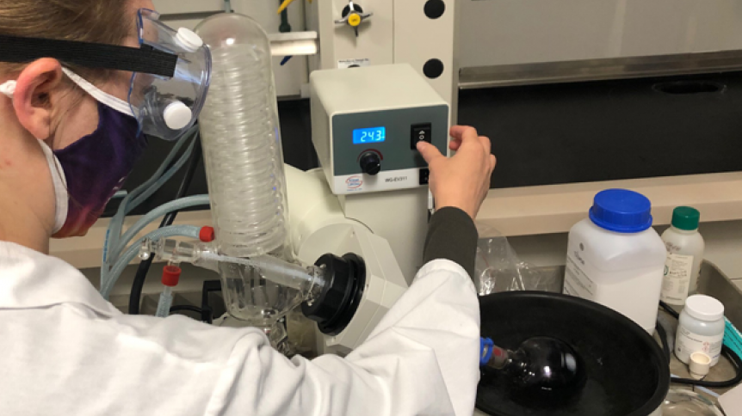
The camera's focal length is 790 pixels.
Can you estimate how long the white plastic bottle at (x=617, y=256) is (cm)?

16.7cm

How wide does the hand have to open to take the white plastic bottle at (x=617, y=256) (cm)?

11.4cm

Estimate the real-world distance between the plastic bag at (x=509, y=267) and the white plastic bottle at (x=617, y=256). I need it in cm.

17.8cm

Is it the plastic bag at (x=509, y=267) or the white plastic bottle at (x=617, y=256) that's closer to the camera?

the white plastic bottle

